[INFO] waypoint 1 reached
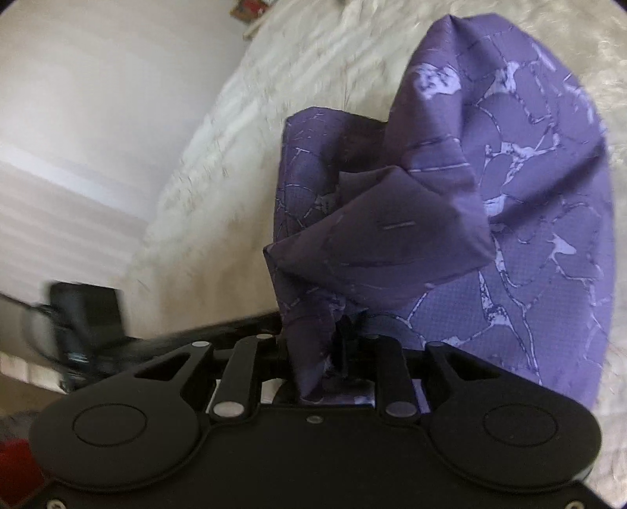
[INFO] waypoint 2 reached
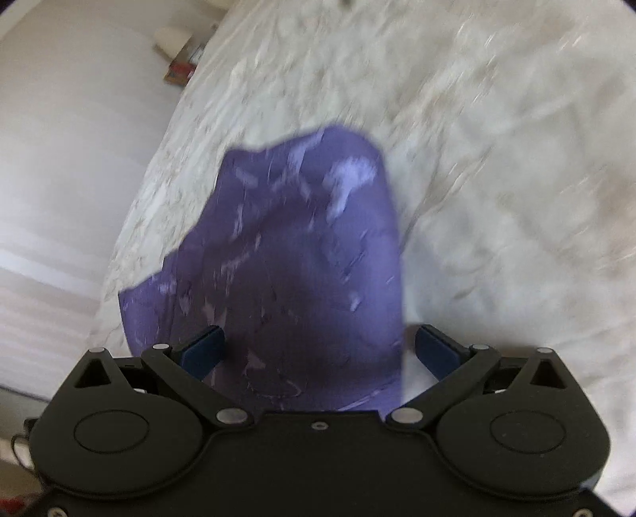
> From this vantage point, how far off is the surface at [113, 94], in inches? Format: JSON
{"estimate_in": 45.7}
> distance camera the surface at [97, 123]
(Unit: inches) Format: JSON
{"estimate_in": 43.7}
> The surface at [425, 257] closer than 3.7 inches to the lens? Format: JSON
{"estimate": false}
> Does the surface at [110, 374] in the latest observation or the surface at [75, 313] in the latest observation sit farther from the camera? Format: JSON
{"estimate": "surface at [75, 313] in the latest observation"}
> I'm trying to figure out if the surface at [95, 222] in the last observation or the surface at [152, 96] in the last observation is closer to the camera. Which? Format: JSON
{"estimate": "surface at [95, 222] in the last observation"}
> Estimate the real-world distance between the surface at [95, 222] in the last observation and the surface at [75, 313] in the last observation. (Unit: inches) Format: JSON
{"estimate_in": 17.6}
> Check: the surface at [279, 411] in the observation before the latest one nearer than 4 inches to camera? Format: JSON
{"estimate": true}
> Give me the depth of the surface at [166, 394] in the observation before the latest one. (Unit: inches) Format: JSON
{"estimate_in": 2.4}
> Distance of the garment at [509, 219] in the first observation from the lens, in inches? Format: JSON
{"estimate_in": 5.0}
